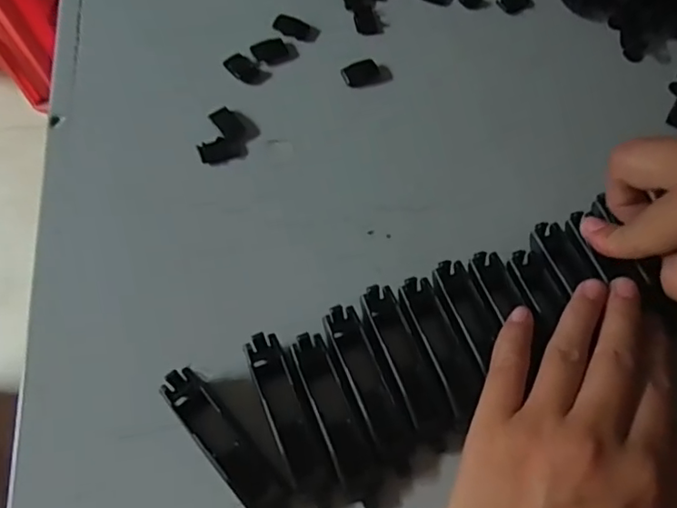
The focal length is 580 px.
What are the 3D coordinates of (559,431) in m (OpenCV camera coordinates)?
(0.080, 0.064, 0.204)

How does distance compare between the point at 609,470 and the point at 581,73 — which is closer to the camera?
the point at 609,470

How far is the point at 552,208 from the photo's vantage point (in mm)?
289

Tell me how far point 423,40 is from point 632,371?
226 mm

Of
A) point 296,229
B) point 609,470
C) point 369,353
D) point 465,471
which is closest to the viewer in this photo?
point 609,470

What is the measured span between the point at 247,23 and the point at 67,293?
0.605 ft

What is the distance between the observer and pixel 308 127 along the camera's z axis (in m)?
0.321

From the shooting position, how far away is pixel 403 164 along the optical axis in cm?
31.3

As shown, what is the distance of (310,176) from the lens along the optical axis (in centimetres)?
30.8

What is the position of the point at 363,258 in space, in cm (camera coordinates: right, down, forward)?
(1.2, 0.2, 28.4)

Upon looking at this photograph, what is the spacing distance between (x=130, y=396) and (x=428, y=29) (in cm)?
26.7

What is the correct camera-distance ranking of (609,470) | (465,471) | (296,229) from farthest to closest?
(296,229) → (465,471) → (609,470)

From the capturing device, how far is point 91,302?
28.2 cm

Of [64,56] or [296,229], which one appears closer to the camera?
[296,229]

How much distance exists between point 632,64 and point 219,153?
25.4cm

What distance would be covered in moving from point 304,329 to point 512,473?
0.106 meters

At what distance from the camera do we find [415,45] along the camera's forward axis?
0.343 metres

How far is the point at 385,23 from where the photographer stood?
0.351 meters

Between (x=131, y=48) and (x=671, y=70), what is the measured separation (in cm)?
32.2

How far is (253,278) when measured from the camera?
286 millimetres

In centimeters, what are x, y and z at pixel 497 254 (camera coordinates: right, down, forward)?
(7.7, 0.0, 27.3)

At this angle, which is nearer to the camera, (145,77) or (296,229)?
(296,229)

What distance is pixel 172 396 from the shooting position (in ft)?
0.823
